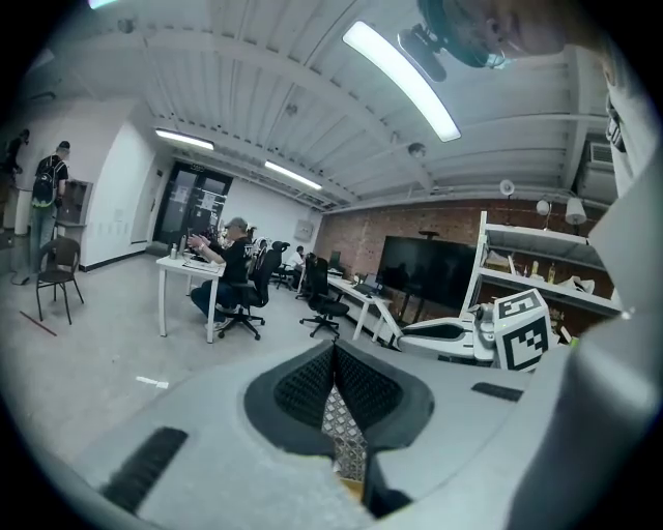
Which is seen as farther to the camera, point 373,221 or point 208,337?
point 373,221

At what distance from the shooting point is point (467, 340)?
0.15 meters

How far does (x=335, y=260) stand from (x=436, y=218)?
2.23 meters

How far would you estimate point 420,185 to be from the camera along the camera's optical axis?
2619 millimetres

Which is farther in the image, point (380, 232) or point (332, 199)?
point (332, 199)

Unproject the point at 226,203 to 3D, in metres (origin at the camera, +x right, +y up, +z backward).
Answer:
(-3.108, 1.783, -3.921)

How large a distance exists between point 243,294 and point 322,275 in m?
1.31

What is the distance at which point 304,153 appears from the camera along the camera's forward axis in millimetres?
2647

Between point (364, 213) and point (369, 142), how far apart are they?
1.88 metres

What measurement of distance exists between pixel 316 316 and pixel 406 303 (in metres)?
1.63

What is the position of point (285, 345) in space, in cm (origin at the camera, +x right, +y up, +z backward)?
(-56.7, -99.4, -173.3)

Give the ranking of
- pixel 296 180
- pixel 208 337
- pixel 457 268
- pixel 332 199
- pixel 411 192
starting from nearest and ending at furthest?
pixel 208 337
pixel 457 268
pixel 411 192
pixel 296 180
pixel 332 199

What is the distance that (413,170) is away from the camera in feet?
6.53

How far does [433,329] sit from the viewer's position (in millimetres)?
201

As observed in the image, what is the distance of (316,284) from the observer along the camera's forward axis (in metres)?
2.41

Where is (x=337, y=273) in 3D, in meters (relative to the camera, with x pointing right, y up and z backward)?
(0.115, -0.224, -3.462)

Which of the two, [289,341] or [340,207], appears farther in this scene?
[340,207]

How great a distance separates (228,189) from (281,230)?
2045 millimetres

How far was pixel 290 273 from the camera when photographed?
4.20m

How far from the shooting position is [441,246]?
167.6cm

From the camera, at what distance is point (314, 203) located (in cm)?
490.4

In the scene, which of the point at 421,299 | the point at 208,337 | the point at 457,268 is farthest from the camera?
the point at 421,299

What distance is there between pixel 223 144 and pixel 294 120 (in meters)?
1.64
